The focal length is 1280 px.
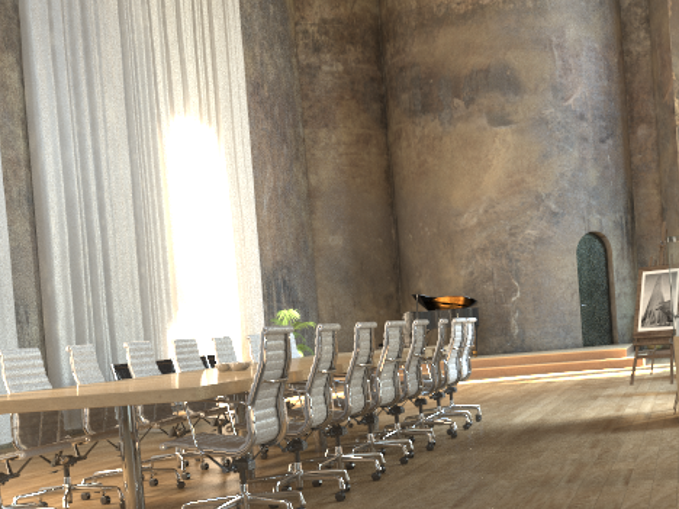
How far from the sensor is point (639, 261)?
26452 millimetres

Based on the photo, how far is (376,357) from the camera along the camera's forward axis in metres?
9.62

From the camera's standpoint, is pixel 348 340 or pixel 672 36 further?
pixel 348 340

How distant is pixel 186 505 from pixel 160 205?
12.2 m

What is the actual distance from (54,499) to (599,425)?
4.78m

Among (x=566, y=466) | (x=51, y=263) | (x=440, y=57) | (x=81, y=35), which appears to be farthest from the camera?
(x=440, y=57)

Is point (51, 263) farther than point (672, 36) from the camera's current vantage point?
No

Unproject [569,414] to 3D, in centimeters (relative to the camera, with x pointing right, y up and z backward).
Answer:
(227, -157, -1243)

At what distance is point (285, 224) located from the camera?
975 inches

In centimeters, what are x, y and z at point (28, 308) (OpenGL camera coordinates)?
(-359, -63, -1482)

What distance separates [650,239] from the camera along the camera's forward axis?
26399 mm

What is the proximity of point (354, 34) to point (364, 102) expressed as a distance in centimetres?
142

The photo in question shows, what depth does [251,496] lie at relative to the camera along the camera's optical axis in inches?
255

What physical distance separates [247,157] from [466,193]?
17.0 ft

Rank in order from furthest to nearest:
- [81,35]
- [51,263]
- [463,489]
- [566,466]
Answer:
[81,35] > [51,263] > [566,466] > [463,489]

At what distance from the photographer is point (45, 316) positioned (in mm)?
15106

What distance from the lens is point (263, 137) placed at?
24.0 metres

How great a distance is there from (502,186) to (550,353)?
389 centimetres

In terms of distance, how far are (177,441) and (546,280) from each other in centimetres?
1934

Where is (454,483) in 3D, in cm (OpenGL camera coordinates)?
(70, -138, -760)

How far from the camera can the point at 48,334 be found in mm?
15086

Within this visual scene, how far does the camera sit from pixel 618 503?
624 centimetres

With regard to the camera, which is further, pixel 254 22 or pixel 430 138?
pixel 430 138
